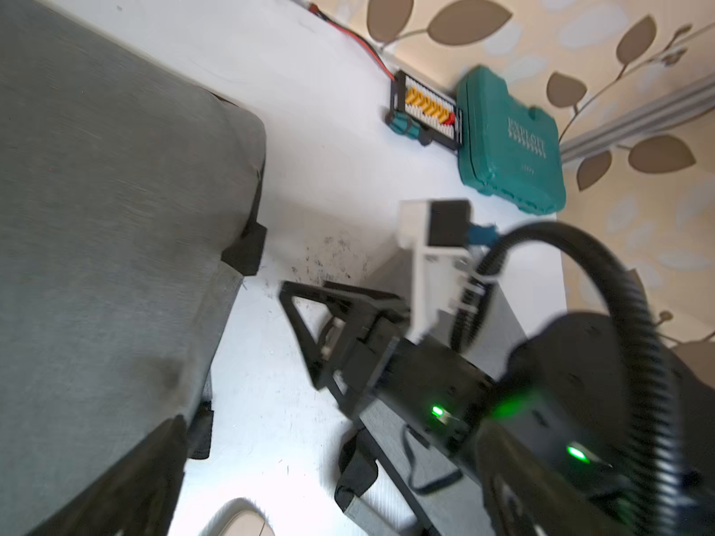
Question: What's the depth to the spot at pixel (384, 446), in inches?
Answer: 12.8 in.

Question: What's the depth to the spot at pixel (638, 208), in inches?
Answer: 25.2 in.

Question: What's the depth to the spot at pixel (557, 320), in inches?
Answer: 6.4 in.

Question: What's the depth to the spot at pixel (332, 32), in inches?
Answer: 16.2 in.

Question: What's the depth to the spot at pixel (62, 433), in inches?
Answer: 6.8 in.

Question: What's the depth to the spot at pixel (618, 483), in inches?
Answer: 5.1 in.

